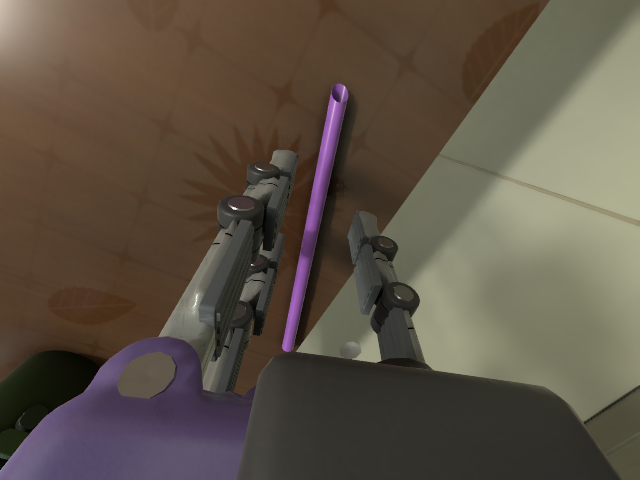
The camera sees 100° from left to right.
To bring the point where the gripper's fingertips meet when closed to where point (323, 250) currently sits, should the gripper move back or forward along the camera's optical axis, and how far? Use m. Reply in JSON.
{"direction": "forward", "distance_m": 0.068}

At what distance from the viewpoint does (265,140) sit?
0.18 metres

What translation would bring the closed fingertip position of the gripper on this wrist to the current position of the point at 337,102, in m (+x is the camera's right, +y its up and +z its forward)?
(0.011, 0.081, 0.011)

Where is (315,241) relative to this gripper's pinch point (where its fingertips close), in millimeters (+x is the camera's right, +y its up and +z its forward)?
(-3, -4, 53)

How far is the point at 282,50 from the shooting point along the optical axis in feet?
0.52

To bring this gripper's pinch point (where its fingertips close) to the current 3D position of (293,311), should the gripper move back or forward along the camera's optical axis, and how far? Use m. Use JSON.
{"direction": "forward", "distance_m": 0.080}

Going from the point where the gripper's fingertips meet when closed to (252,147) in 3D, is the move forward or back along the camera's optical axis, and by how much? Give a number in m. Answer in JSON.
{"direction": "forward", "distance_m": 0.028}

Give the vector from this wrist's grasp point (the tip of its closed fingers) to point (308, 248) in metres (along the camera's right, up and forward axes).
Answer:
(-0.009, -0.009, 0.054)

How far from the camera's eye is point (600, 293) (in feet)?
0.70

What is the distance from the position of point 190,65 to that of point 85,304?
20.9 centimetres

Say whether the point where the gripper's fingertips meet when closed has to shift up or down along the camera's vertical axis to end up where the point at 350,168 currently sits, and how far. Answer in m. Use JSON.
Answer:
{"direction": "up", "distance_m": 0.049}

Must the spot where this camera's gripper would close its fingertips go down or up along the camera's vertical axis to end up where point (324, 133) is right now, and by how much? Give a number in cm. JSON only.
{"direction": "up", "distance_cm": 6.6}

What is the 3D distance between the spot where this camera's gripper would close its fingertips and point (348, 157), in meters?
0.07

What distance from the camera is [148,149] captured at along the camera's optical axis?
0.582ft

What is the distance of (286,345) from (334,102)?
20.6 cm

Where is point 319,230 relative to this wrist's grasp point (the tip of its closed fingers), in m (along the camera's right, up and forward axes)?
(0.000, 0.005, 0.060)

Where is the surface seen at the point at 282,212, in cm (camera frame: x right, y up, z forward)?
(-1.6, 1.2, 11.4)

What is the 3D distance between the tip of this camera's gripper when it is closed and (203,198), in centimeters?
9.7

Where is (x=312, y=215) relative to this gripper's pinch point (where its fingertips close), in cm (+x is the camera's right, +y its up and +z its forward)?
(-0.5, 1.5, 4.2)
